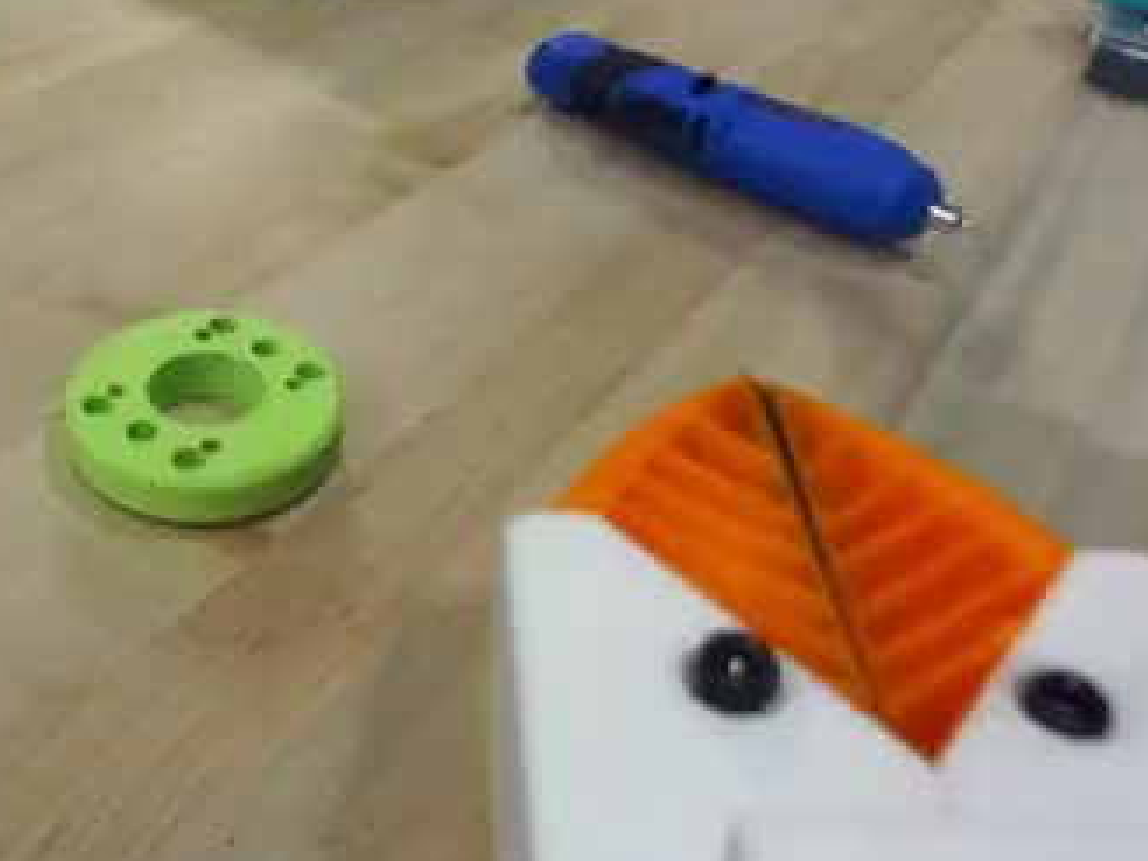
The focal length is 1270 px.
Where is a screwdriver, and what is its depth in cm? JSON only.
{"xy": [757, 145], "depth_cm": 56.8}
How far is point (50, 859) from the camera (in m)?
0.30
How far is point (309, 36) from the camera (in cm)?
68.1
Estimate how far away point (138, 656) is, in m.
0.35
